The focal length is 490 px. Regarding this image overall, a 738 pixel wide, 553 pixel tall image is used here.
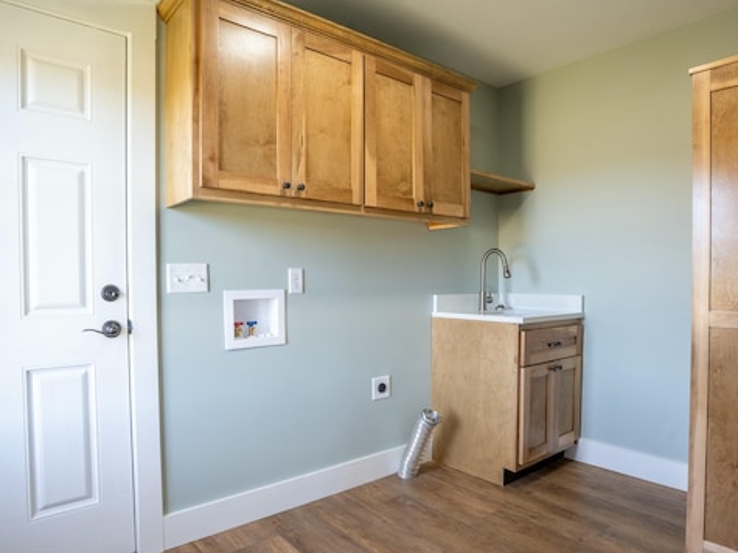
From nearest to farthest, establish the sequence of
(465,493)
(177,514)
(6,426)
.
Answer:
(6,426) < (177,514) < (465,493)

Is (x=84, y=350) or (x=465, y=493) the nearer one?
(x=84, y=350)

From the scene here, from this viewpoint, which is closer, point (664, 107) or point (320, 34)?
point (320, 34)

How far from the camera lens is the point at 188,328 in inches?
81.7

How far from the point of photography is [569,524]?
2.16 metres

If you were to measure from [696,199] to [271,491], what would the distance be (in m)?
2.20

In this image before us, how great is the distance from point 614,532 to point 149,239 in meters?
2.31

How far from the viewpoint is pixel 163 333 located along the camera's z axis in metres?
2.01

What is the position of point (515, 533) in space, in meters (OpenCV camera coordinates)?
(0.64, 1.12, 2.08)

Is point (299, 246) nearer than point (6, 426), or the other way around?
point (6, 426)

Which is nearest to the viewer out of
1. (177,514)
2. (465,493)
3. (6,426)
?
(6,426)

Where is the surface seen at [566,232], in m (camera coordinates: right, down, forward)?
(1.24, -0.28, 3.07)

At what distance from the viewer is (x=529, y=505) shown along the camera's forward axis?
2.34m

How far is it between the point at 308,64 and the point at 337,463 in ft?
6.25

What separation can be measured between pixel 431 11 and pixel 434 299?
1.54 metres

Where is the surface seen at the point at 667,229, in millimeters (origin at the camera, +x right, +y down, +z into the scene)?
(1622, -256, 2623)

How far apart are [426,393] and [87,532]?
5.92 feet

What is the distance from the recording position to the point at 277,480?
2322mm

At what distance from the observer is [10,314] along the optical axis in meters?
1.72

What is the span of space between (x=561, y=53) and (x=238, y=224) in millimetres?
2160

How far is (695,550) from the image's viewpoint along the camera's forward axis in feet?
6.03

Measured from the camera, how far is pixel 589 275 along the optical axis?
2.95m

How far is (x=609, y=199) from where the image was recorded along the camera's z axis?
287cm
